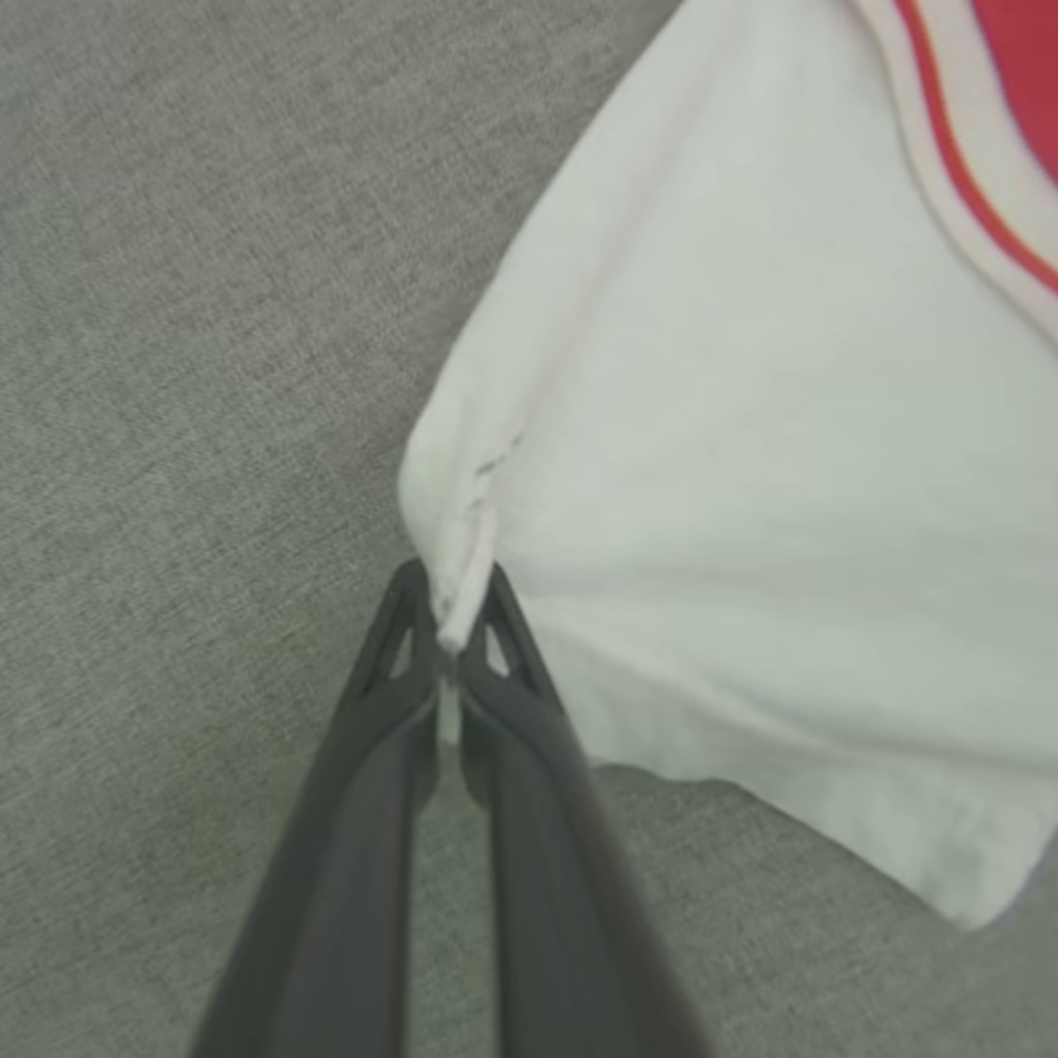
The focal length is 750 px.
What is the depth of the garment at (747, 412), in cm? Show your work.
True size ~ 14.1 cm
Edge pixels: (615, 96), (961, 921)
Size in pixels = sqrt((961 - 615)**2 + (921 - 96)**2) = 895 px
Distance from the camera = focal length * true size / size in pixels = 750 * 14.1 / 895 = 11.8 cm
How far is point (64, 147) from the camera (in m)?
0.137
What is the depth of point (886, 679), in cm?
11.7
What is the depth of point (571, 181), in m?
0.119
